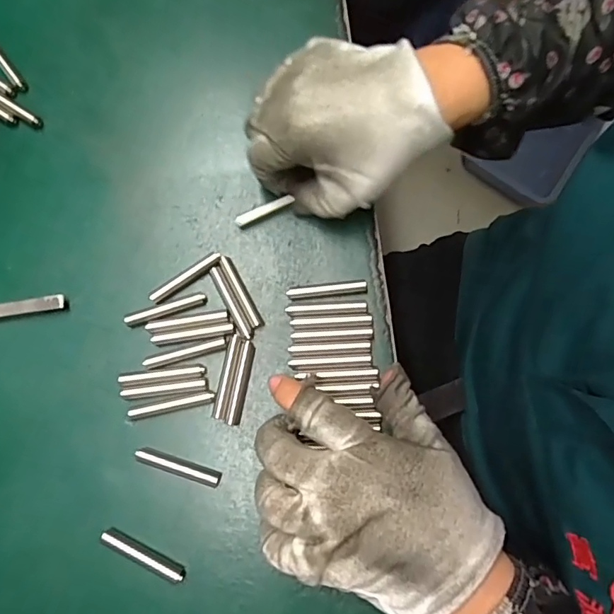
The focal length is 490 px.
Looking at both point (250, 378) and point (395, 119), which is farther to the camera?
point (250, 378)

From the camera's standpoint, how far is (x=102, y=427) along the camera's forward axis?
292 millimetres

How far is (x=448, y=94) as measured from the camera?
9.69 inches

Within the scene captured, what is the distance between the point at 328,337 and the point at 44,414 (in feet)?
0.57

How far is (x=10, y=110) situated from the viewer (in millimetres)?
323

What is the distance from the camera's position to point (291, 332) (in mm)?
292

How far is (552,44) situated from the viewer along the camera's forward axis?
251mm

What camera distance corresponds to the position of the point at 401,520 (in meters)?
0.23

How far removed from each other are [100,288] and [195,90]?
146 mm

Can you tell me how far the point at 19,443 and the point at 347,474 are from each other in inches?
7.72

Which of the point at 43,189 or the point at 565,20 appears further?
the point at 43,189

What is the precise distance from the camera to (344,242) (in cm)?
30.5

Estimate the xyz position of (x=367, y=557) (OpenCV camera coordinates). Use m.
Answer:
(0.029, 0.119, 0.235)

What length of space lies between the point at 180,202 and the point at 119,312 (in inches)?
3.07

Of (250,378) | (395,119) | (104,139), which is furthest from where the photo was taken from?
(104,139)

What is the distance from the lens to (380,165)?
25.3 cm

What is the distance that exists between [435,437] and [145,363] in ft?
0.56

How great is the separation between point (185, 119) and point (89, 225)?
9.3 cm

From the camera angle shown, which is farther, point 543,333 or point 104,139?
point 104,139

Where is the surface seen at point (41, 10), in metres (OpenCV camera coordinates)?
(-0.188, -0.211, 0.348)

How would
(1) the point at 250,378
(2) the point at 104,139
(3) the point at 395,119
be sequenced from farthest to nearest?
(2) the point at 104,139
(1) the point at 250,378
(3) the point at 395,119

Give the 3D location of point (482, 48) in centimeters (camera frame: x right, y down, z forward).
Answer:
(9.2, -13.5, 24.6)

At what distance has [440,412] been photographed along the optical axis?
389 millimetres
